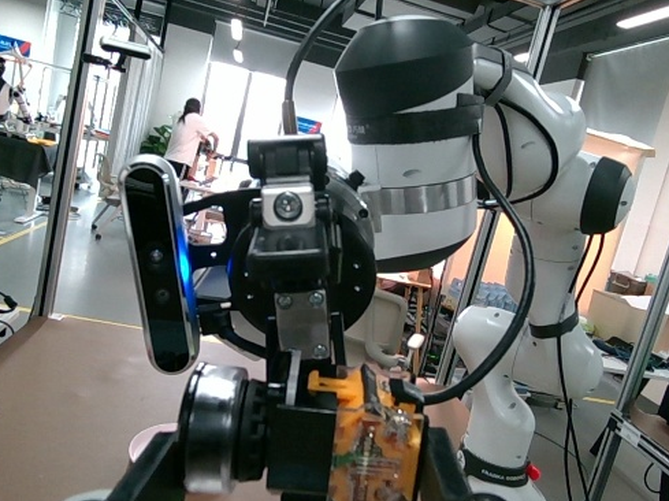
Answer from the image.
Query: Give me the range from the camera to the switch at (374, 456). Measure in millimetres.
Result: ~141 mm
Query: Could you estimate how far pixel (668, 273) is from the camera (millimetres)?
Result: ~1722 mm
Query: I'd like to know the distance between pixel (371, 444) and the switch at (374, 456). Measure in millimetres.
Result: ~3 mm
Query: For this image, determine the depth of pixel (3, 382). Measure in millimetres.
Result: ~1072 mm
